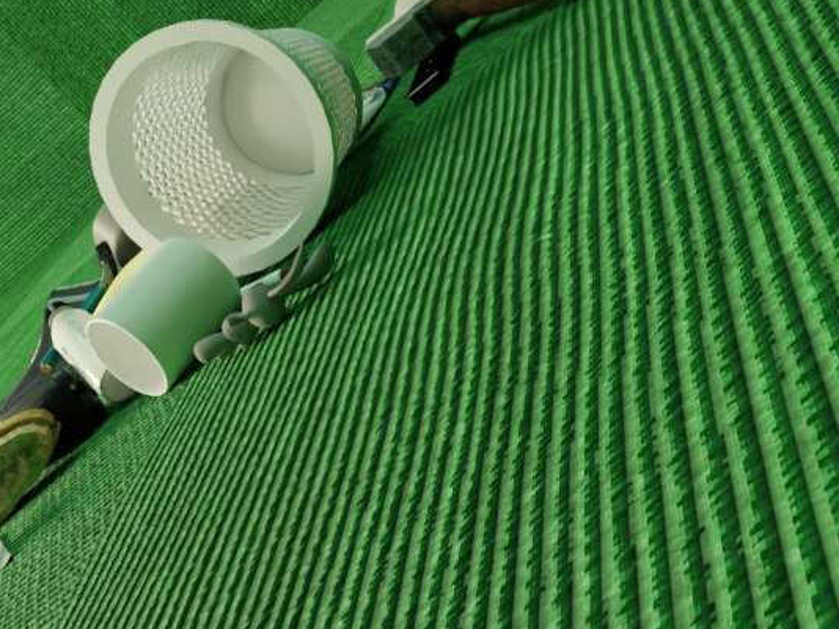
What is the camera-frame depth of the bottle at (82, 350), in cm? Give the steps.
Edges: (59, 308), (112, 404)
Actual size across the line of sight ≈ 8.6 cm
Apparent size = √((112 - 59)² + (404 - 308)²) = 110 px
Focal length ≈ 1440 px
Depth = focal length · actual size / apparent size = 1440 · 8.6 / 110 = 112.6 cm
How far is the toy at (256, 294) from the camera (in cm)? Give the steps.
Edges: (326, 240), (203, 363)
Actual size across the line of sight ≈ 11.1 cm
Apparent size = √((326 - 203)² + (363 - 240)²) = 174 px
Depth = focal length · actual size / apparent size = 1440 · 11.1 / 174 = 91.9 cm
